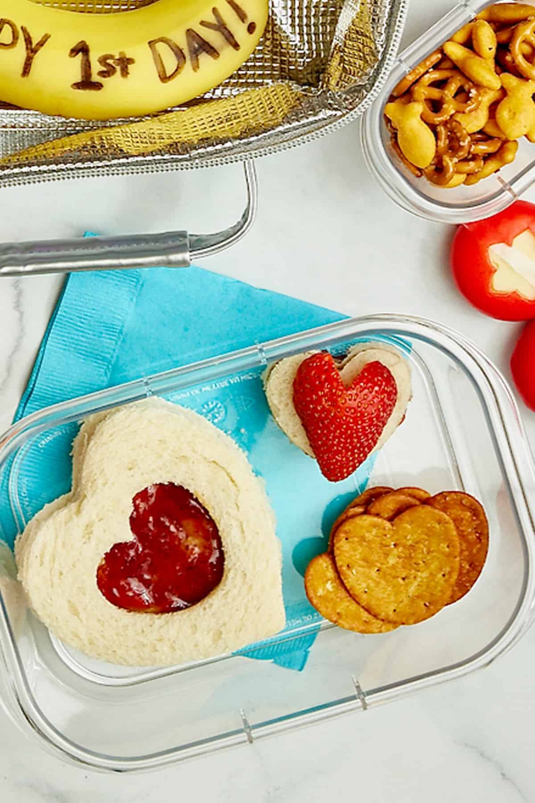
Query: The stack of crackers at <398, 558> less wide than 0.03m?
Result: no
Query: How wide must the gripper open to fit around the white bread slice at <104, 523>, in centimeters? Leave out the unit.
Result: 8.5
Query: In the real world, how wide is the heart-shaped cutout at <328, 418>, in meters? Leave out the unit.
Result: 0.045
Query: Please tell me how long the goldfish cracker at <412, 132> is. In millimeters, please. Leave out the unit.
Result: 22
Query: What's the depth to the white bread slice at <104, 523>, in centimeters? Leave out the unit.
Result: 40.1
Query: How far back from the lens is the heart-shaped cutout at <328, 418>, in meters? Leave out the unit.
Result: 0.393
